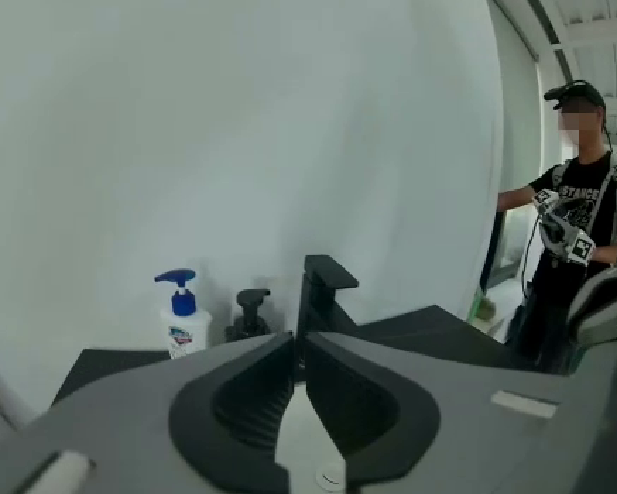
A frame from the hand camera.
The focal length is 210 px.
Checking: how far is the spot at pixel <266, 226> from my camera right now? Roughly is fine.
~315 millimeters
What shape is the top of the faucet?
Flat and rectangular
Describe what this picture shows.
A gripper's view of a counter against a pale wall, with two pump bottles and a faucet, while a person in dark clothes and patterned gloves stands at the right.
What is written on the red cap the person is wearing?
The cap is black, not red.
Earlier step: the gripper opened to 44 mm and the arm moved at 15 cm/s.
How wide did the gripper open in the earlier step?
The gripper opened to 44 mm.
What's the depth of the dark pump dispenser located at <252, 314> in this frame? Roughly is fine.
~270 millimeters
